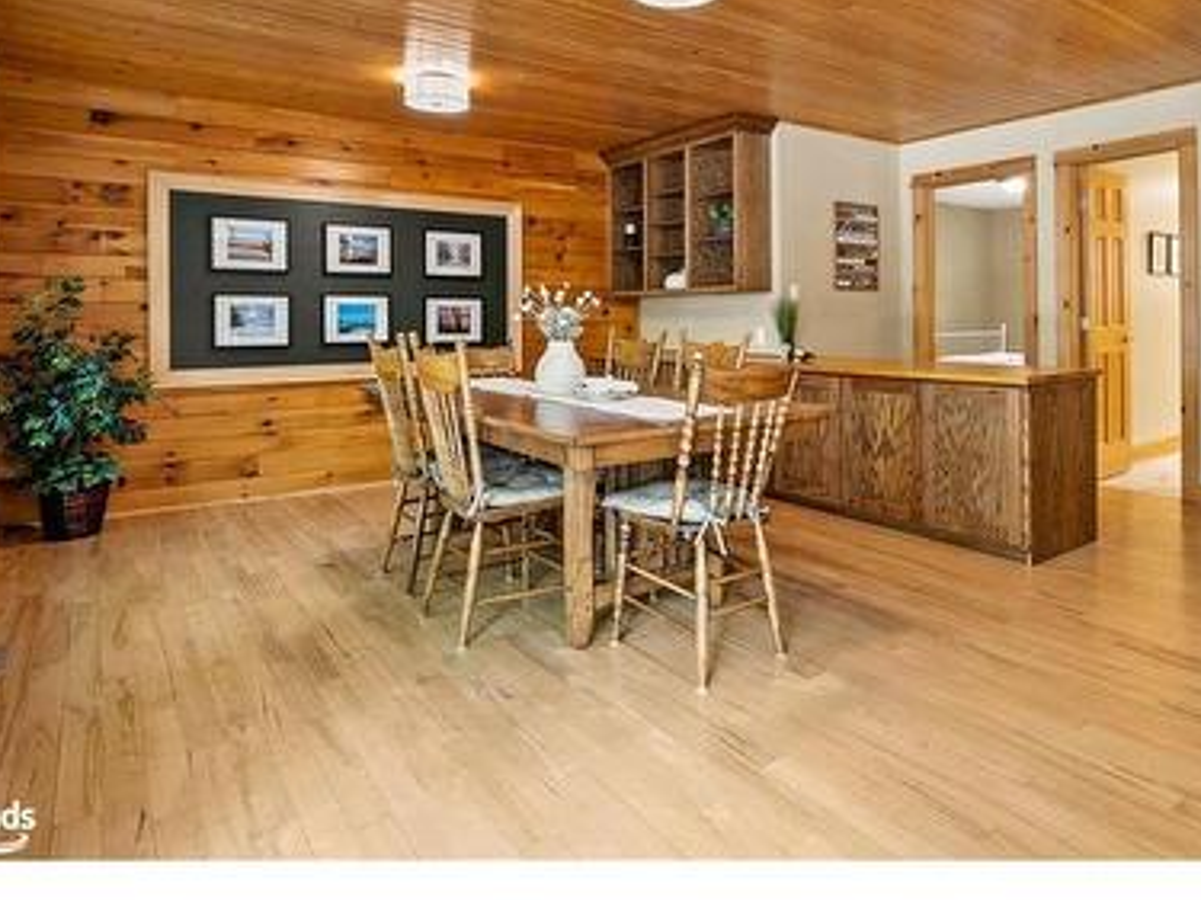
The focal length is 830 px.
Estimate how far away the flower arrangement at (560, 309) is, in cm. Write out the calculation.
Opposite edges: (519, 307), (602, 307)
Real size ~ 34.6 cm
Apparent size = 602 - 519 = 83 px
Depth = focal length * real size / apparent size = 830 * 34.6 / 83 = 346.0 cm
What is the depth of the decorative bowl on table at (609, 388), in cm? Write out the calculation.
Opposite edges: (578, 390), (639, 390)
Real size ~ 25.4 cm
Apparent size = 639 - 578 = 61 px
Depth = focal length * real size / apparent size = 830 * 25.4 / 61 = 345.6 cm
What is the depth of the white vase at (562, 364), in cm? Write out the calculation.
Opposite edges: (559, 339), (559, 394)
Real size ~ 23.3 cm
Apparent size = 394 - 339 = 55 px
Depth = focal length * real size / apparent size = 830 * 23.3 / 55 = 351.6 cm
